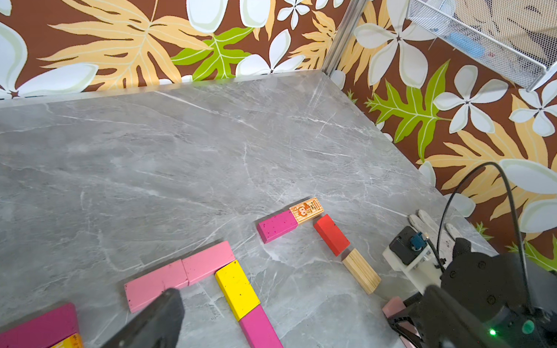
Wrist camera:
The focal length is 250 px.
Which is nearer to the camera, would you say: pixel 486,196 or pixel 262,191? Pixel 262,191 is the nearer one.
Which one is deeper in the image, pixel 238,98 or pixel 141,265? That would be pixel 238,98.
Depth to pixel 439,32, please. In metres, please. Roughly 0.462m.
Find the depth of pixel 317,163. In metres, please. It's 0.520m away.
